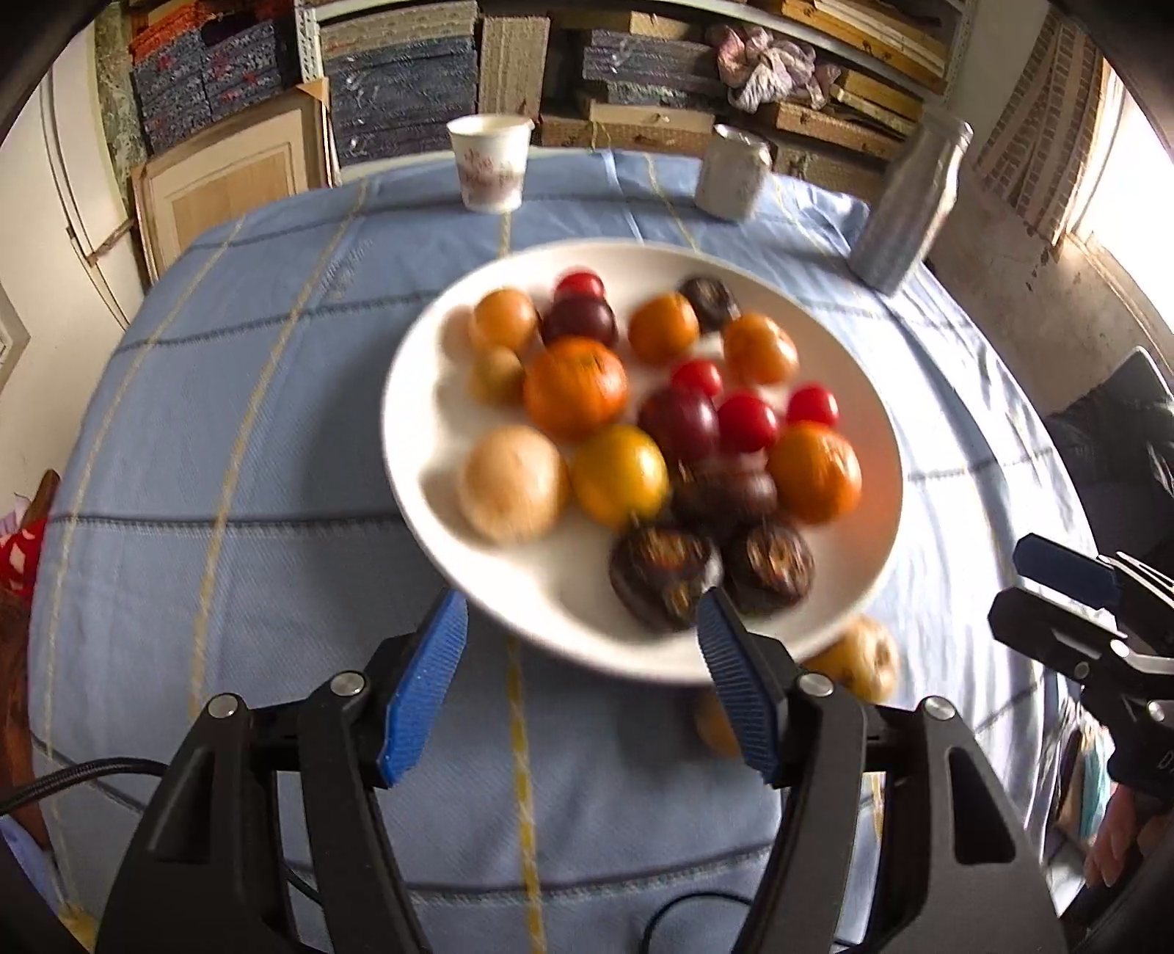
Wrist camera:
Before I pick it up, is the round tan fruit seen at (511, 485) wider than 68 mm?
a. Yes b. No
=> b
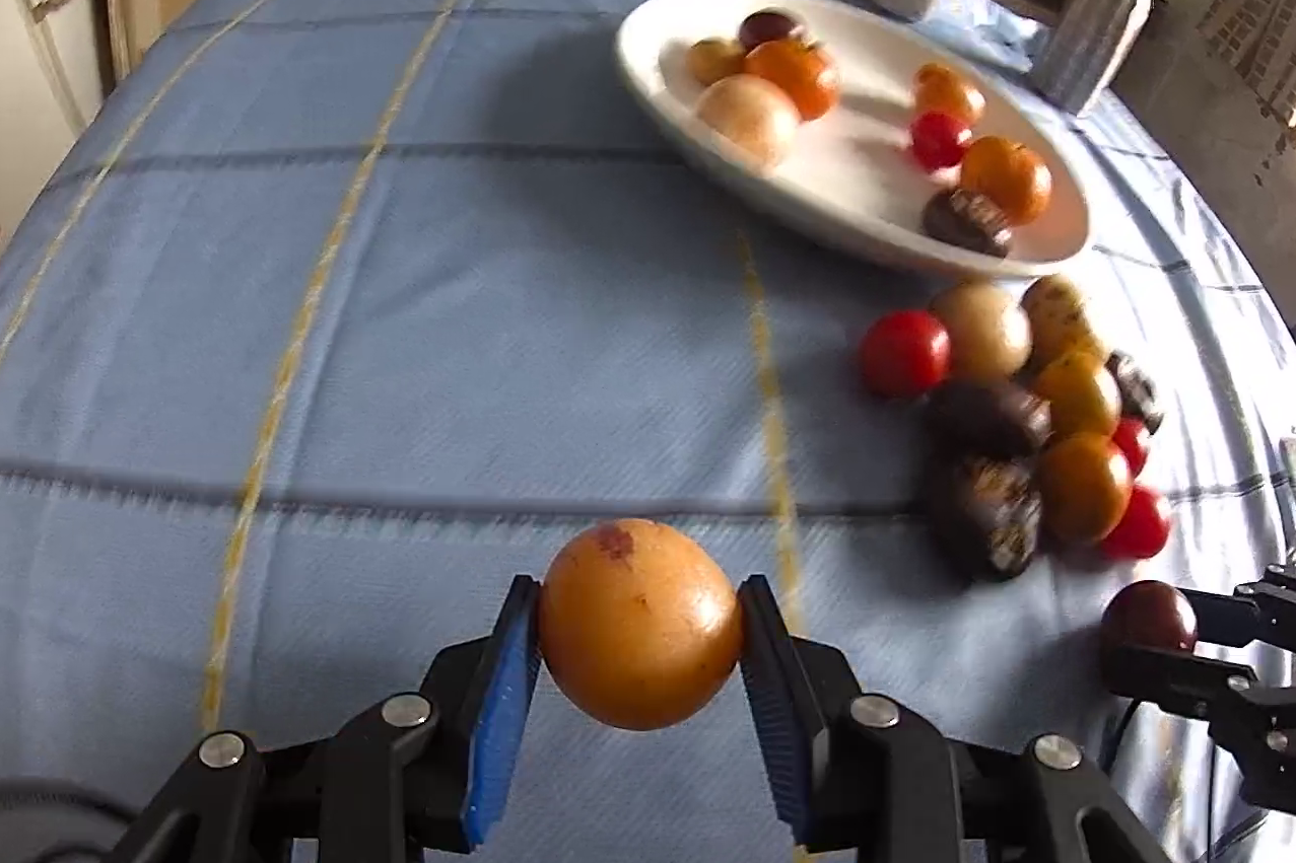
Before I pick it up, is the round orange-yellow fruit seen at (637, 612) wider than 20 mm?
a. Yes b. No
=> a
